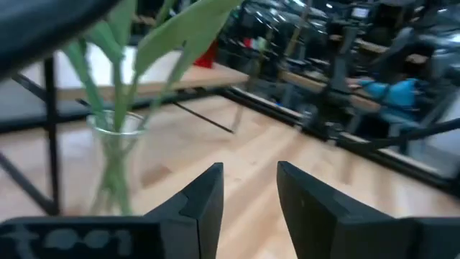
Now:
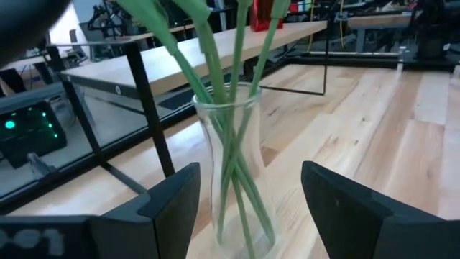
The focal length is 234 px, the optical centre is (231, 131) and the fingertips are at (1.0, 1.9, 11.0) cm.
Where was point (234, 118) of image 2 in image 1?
[122, 141]
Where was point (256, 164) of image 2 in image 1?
[133, 183]
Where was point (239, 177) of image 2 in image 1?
[115, 190]
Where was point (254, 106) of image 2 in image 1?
[138, 138]
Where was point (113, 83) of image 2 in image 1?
[22, 76]
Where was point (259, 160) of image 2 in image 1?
[136, 180]
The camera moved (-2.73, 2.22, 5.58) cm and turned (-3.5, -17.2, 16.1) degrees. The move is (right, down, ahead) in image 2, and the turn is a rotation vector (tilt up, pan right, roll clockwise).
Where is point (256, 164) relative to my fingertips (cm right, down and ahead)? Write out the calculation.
Same point in image 1: (133, 183)
Lens distortion: small
Corrected for the turn = (133, 183) rotated by (3.5, 17.2, -16.1) degrees = (223, 179)
Shift in x = 223 - 256 = -33 px
Pixels from centre = 223 - 231 = -8 px
Depth = (focal length * move right - pixels from centre * move ahead) / shift = (234 * (-2.73) - (-8) * 5.58) / (-33) = (-638.82 - (-44.64)) / (-33) = -594.18 / (-33) = 18.0 cm
Right of the camera = (x - centre x) * depth / focal length = (256 - 231) * 18.0 / 234 = 1.9 cm
Down from the camera = (y - centre y) * depth / focal length = (164 - 131) * 18.0 / 234 = 2.5 cm
Offset = (right, down, depth) - fingertips = (1.9, 2.5, 18.0) - (1.0, 1.9, 11.0) = (0.9, 0.6, 7.0) cm
Between the fingers? no
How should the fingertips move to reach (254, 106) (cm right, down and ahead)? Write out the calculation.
Same point in image 1: (138, 138)
Lens distortion: small
Corrected for the turn = (138, 138) rotated by (3.5, 17.2, -16.1) degrees = (215, 138)
Shift in x = 215 - 254 = -39 px
Pixels from centre = 215 - 231 = -16 px
Depth = (focal length * move right - pixels from centre * move ahead) / shift = (234 * (-2.73) - (-16) * 5.58) / (-39) = (-638.82 - (-89.28)) / (-39) = -549.54 / (-39) = 14.1 cm
Right of the camera = (x - centre x) * depth / focal length = (254 - 231) * 14.1 / 234 = 1.4 cm
Down from the camera = (y - centre y) * depth / focal length = (106 - 131) * 14.1 / 234 = -1.5 cm
Offset = (right, down, depth) - fingertips = (1.4, -1.5, 14.1) - (1.0, 1.9, 11.0) = (0.4, -3.4, 3.1) cm
Between the fingers? no
